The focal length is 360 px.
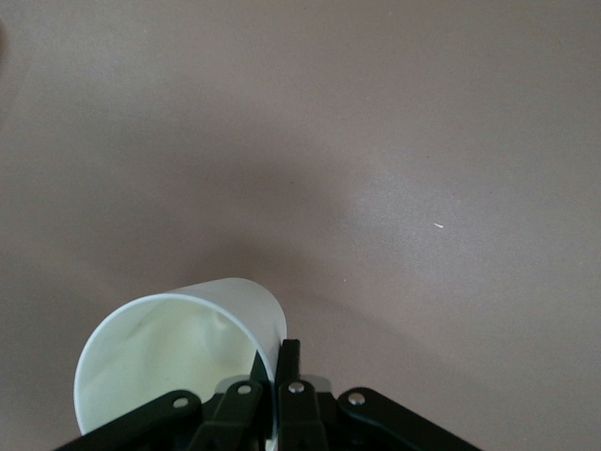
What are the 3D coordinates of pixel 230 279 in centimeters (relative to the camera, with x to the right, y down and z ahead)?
(-4.4, 3.2, 21.9)

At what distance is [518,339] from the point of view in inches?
9.69

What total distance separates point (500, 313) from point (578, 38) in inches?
7.22

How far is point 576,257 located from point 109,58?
345 mm

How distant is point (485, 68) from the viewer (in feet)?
0.765

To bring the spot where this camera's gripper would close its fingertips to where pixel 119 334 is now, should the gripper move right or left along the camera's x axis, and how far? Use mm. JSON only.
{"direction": "left", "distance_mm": 64}

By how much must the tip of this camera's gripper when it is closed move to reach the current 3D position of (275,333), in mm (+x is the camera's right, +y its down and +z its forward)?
(-1, -12, 0)

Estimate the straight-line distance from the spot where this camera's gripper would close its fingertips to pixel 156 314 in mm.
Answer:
64

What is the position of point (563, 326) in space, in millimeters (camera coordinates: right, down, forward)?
(177, 67, 243)

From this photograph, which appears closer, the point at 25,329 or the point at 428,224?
the point at 428,224

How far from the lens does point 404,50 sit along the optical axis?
0.774 feet

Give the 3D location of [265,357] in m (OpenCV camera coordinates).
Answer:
(-0.013, 0.047, 0.131)

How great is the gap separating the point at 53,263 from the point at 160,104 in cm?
14.1

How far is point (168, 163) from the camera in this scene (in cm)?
25.4

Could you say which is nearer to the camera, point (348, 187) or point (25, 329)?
point (348, 187)

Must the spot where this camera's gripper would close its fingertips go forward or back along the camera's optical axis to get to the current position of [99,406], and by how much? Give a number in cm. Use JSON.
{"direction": "back", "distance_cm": 2.7}

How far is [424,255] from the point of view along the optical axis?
9.69 inches

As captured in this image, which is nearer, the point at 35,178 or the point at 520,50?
the point at 520,50

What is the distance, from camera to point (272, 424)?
0.425 ft

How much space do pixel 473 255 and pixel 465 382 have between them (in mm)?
90

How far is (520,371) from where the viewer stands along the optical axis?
24.8 cm

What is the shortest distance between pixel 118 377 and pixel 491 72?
0.884 feet

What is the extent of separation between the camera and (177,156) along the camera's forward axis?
0.253 m

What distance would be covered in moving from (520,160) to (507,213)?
3.6 centimetres

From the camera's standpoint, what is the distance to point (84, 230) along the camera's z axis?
26.2 centimetres
